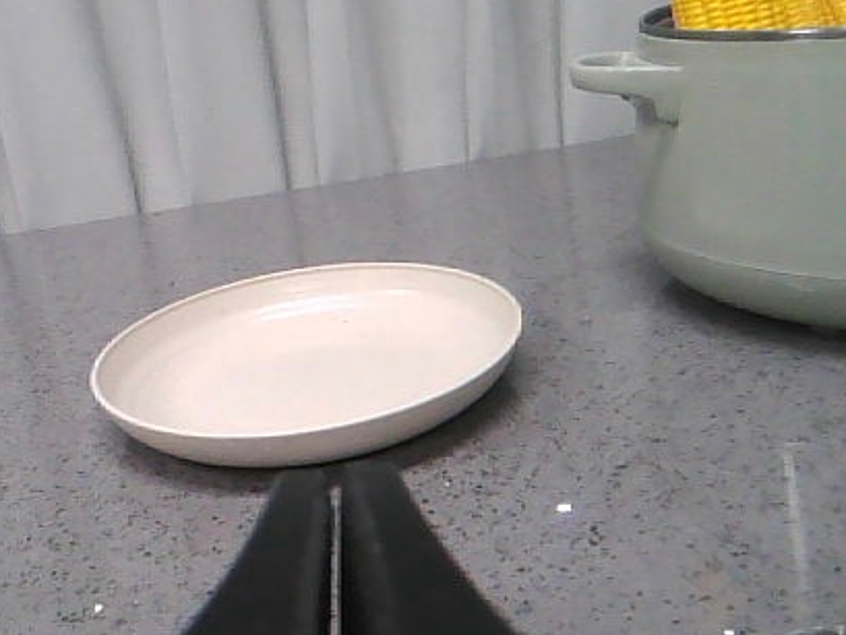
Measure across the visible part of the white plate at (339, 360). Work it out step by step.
Actual span: about 18.8 cm
Endpoints: (98, 401), (520, 330)
Span in pixels = sqrt((520 - 98)^2 + (401 - 330)^2) = 428 px
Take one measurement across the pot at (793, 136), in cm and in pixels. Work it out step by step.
Actual span: about 12.1 cm
Endpoints: (791, 320), (795, 32)
Span in pixels = sqrt((795 - 791)^2 + (320 - 32)^2) = 288 px
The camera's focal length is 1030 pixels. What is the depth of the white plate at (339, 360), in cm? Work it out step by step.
Distance from the camera = focal length * actual span / span in pixels = 1030 * 18.8 / 428 = 45.2 cm
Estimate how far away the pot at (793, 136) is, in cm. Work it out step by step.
Distance from the camera = focal length * actual span / span in pixels = 1030 * 12.1 / 288 = 43.3 cm
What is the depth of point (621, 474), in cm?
37.7
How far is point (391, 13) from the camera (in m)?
0.871
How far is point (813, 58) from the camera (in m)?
0.403
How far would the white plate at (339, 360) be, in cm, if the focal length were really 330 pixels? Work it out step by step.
Distance from the camera = focal length * actual span / span in pixels = 330 * 18.8 / 428 = 14.5 cm
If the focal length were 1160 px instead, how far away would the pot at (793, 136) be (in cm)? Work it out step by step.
Distance from the camera = focal length * actual span / span in pixels = 1160 * 12.1 / 288 = 48.7 cm
